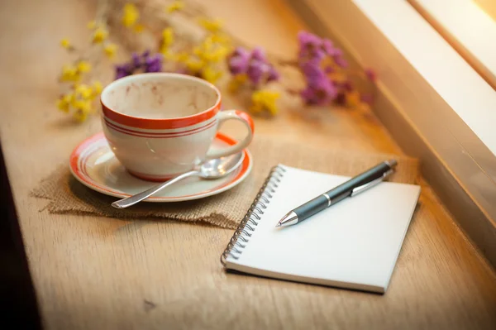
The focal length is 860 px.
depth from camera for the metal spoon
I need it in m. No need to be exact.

0.66 m

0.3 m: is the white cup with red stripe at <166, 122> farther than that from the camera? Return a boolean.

true

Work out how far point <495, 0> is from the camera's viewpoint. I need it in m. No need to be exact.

0.69 m

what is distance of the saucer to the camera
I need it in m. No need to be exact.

0.65 m

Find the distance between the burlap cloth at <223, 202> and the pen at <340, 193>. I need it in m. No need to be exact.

0.09 m

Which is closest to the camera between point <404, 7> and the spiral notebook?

the spiral notebook

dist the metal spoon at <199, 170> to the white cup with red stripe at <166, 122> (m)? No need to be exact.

0.06 m

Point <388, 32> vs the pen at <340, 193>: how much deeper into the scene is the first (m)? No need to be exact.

0.13 m

